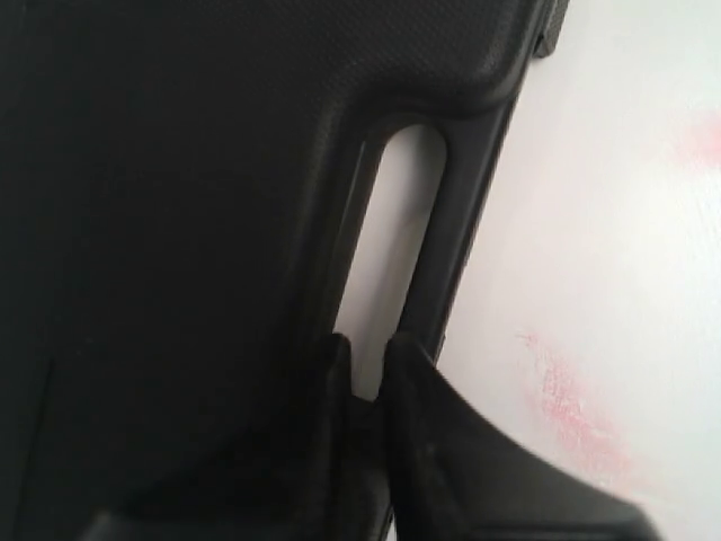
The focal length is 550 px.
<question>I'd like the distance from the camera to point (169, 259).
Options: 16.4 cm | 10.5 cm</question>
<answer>16.4 cm</answer>
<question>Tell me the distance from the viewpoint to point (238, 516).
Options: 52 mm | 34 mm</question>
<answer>52 mm</answer>
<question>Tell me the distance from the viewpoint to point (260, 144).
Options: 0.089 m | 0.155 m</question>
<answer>0.155 m</answer>
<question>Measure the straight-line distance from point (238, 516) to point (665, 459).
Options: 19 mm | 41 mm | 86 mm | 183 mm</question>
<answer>183 mm</answer>
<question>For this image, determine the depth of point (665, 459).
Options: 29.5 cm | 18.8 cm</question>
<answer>18.8 cm</answer>
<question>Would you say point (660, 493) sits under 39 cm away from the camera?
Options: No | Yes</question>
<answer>Yes</answer>
